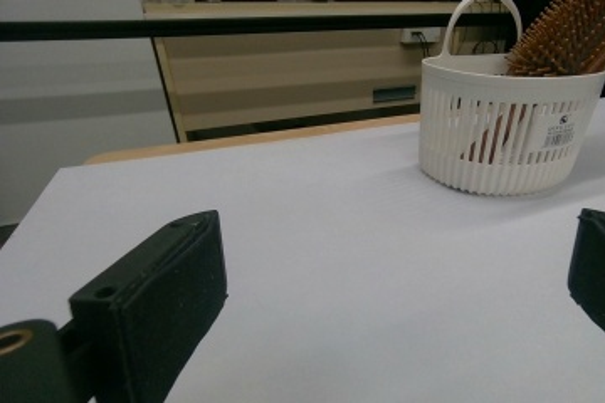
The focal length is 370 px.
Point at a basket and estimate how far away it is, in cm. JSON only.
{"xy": [503, 121], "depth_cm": 27.7}
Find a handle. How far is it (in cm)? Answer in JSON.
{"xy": [451, 22], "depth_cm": 32.9}
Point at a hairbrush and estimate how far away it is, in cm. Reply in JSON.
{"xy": [575, 37], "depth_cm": 31.9}
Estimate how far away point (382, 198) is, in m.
0.314
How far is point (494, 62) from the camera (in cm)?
37.0
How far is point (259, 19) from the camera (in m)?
1.006
